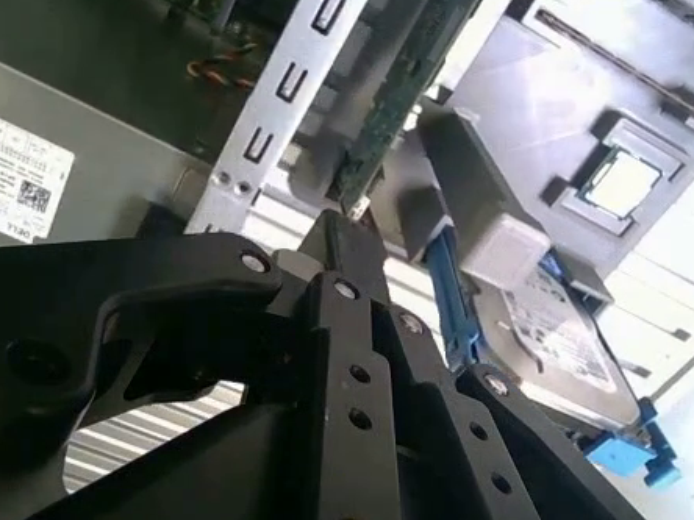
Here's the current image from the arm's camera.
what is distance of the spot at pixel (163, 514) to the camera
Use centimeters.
Approximately 6.2 cm.
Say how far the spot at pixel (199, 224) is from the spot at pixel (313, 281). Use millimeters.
Approximately 94 mm.
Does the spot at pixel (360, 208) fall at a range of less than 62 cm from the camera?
Yes.
